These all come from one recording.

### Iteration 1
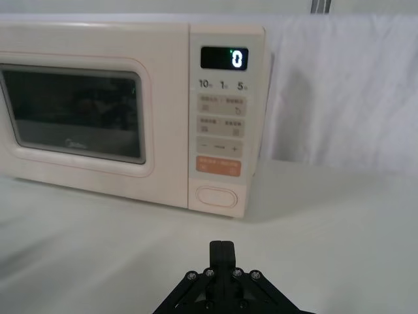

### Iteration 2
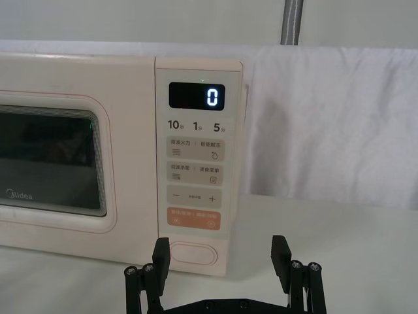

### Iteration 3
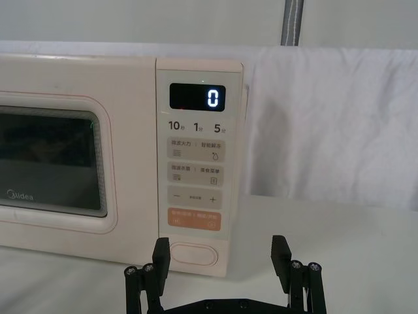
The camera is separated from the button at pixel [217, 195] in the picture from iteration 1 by 13.5 in.
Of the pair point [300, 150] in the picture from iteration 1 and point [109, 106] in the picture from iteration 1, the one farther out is point [300, 150] in the picture from iteration 1.
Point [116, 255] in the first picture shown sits 11.8 in from the camera.
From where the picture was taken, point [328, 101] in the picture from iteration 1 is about 22.6 in away.
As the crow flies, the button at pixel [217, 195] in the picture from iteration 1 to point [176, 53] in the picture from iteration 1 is 7.2 in.
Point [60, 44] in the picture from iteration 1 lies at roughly 12.1 in from the camera.
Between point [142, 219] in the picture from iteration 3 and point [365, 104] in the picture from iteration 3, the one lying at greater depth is point [365, 104] in the picture from iteration 3.
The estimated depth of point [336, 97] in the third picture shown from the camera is 20.8 in.
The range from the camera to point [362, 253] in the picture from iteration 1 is 12.6 in.
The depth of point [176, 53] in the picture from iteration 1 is 11.2 in.
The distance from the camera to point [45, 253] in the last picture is 13.2 in.
